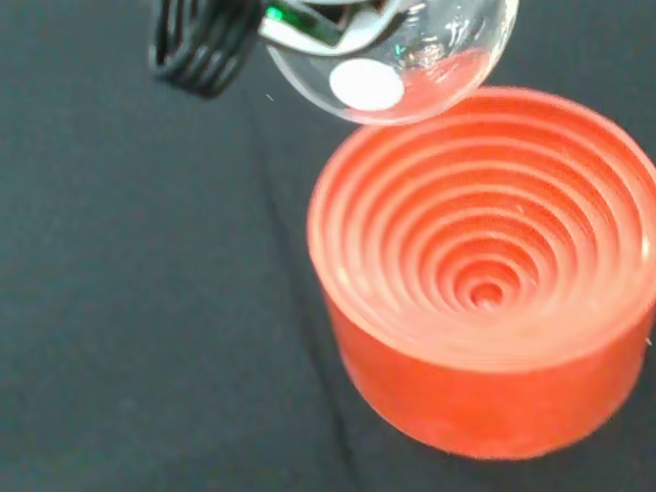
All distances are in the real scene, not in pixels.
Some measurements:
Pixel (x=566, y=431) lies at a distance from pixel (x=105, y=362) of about 143 mm.
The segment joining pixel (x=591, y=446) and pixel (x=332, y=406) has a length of 76 mm.
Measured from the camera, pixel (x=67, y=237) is 302 mm away.
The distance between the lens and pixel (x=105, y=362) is 272 mm.
